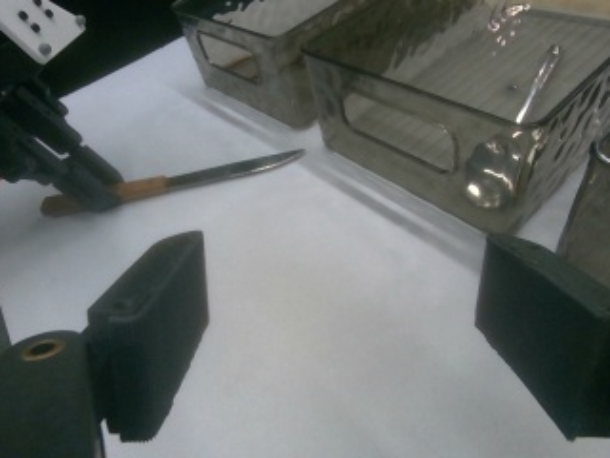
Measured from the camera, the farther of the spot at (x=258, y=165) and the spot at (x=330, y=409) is the spot at (x=258, y=165).
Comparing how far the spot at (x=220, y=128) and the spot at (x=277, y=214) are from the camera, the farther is the spot at (x=220, y=128).
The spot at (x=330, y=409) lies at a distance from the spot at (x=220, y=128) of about 25.4 centimeters.
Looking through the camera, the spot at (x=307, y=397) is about 19.3 centimeters away.
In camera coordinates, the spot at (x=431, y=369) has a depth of 19.0 centimeters.
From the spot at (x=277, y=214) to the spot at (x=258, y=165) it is 5.5 centimeters.
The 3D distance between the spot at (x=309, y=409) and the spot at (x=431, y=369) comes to 5.9 centimeters.
